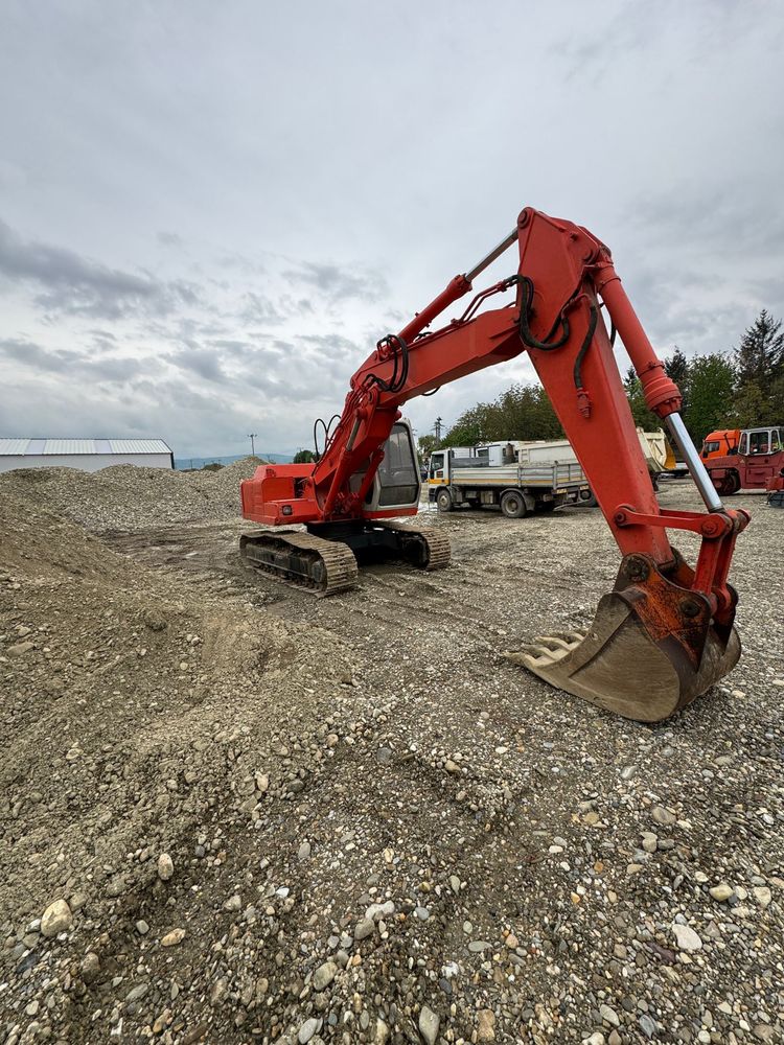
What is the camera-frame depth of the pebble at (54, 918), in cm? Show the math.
Edge pixels: (56, 900), (56, 936)
Physical size across the view ≈ 15.5 cm
Apparent size = 936 - 900 = 36 px
Focal length ≈ 460 px
Depth = focal length * physical size / apparent size = 460 * 15.5 / 36 = 198.1 cm
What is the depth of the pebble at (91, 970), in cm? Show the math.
Edge pixels: (90, 952), (90, 983)
Physical size across the view ≈ 12.2 cm
Apparent size = 983 - 952 = 31 px
Depth = focal length * physical size / apparent size = 460 * 12.2 / 31 = 181.0 cm
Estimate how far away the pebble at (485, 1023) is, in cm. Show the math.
Edge pixels: (486, 1009), (486, 1041)
Physical size across the view ≈ 11.4 cm
Apparent size = 1041 - 1009 = 32 px
Depth = focal length * physical size / apparent size = 460 * 11.4 / 32 = 163.9 cm
